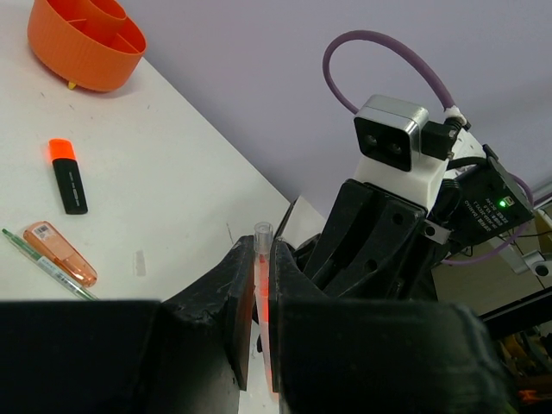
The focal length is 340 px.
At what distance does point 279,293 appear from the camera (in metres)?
0.086

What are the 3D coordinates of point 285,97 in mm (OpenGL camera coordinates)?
(21, 235, -708)

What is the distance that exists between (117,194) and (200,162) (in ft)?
0.653

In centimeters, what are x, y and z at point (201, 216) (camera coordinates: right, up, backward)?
(-11.9, -1.0, -54.3)

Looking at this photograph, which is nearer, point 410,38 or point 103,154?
point 103,154

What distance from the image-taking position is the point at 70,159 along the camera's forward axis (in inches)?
16.31

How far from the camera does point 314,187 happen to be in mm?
784

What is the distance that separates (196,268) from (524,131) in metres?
0.631

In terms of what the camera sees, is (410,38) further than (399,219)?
Yes

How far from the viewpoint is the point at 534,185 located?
65.5 cm

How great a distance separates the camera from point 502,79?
1.934 ft

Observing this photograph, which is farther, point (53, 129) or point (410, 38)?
point (410, 38)

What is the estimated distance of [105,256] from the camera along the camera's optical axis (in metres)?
0.388

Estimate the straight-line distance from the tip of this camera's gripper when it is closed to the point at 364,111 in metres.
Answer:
0.121

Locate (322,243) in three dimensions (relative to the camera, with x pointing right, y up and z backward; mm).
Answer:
(31, -22, -225)

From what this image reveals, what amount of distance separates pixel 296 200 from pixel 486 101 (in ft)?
1.378

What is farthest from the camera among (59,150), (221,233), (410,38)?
(410,38)

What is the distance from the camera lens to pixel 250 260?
0.387 feet

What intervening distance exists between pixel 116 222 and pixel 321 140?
457 mm

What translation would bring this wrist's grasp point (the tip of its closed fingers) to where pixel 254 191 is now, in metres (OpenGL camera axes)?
(-0.039, 0.054, -0.543)

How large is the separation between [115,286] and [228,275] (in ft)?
1.076

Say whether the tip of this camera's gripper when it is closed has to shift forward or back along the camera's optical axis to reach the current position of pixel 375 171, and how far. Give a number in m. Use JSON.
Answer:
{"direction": "forward", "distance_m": 0.088}

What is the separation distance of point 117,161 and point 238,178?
250 mm

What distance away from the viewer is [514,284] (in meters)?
3.094

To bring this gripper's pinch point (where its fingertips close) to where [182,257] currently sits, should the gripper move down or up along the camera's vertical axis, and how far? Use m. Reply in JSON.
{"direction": "down", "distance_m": 0.048}

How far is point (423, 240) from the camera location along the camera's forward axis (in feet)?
0.743

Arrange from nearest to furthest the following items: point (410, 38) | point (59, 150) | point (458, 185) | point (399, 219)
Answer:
point (399, 219) < point (458, 185) < point (59, 150) < point (410, 38)
